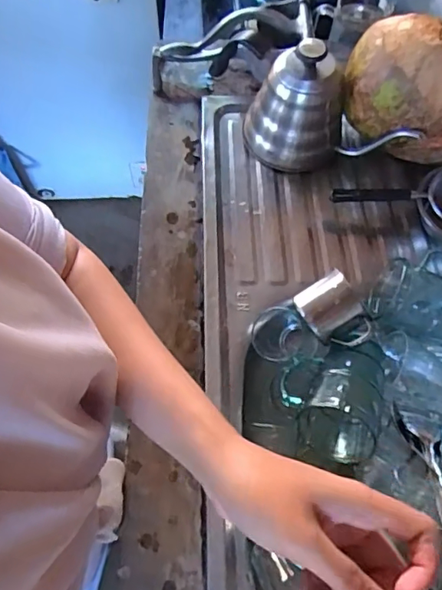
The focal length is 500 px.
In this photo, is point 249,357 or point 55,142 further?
point 55,142

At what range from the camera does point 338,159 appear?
72.4 cm

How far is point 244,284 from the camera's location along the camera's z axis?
61.4 cm

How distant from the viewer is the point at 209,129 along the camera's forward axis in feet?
2.43

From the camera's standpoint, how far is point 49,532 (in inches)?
9.90

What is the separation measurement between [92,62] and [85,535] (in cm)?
127.7

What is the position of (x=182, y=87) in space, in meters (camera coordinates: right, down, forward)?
(-0.062, -0.333, 0.774)

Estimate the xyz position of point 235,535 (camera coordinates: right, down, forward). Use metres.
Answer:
(0.013, 0.231, 0.507)

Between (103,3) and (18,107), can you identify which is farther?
(18,107)

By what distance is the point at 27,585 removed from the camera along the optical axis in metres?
0.24

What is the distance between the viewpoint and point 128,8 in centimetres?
111.9

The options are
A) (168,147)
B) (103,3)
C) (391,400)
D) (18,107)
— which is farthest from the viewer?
(18,107)

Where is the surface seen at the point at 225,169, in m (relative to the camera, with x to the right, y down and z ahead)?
(0.007, -0.180, 0.705)

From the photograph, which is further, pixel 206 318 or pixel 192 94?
pixel 192 94

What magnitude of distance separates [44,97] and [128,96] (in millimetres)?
254

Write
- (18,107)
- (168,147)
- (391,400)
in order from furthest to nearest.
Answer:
(18,107)
(168,147)
(391,400)

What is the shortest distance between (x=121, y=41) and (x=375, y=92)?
33.49 inches

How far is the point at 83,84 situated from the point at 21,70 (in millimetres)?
172

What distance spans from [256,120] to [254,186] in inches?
3.65

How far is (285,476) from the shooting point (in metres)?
0.30

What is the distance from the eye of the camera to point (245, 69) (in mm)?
796

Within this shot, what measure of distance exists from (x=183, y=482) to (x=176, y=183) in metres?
0.39

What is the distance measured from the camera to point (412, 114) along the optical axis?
604 millimetres
